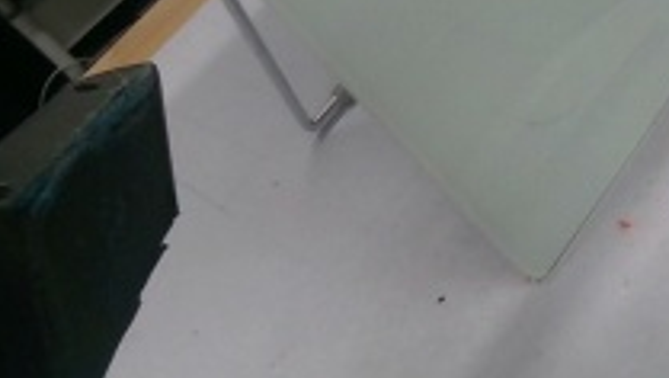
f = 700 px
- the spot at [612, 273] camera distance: 20.5 centimeters
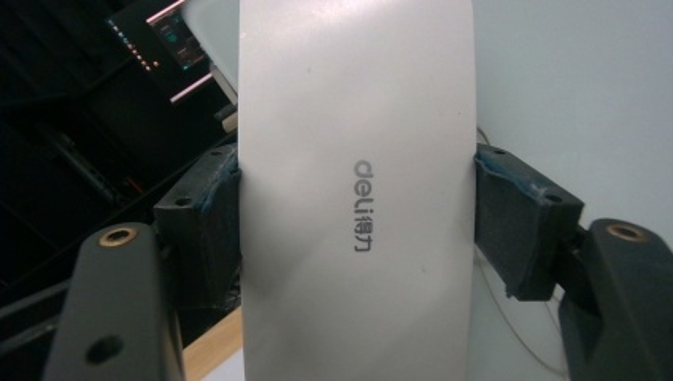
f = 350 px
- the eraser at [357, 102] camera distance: 9.7 centimeters
